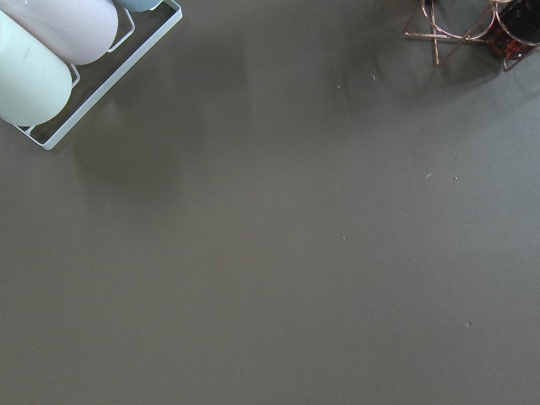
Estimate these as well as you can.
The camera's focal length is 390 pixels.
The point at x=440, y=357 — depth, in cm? 41.1
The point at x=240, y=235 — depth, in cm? 42.4
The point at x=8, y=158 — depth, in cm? 42.5
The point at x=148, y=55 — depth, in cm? 46.5
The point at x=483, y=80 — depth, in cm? 49.1
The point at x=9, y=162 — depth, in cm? 42.4
